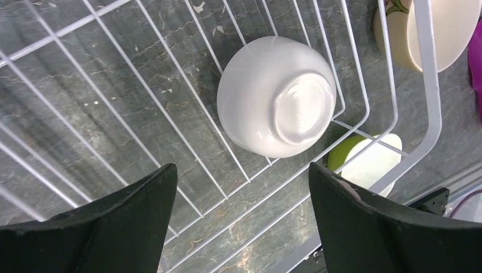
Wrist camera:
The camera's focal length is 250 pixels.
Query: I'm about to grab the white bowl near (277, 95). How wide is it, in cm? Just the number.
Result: 9.8
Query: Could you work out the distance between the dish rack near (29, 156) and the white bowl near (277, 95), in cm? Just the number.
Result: 20.1
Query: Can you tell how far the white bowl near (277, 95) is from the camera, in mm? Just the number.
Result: 181
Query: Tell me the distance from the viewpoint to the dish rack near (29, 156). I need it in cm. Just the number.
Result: 19.4
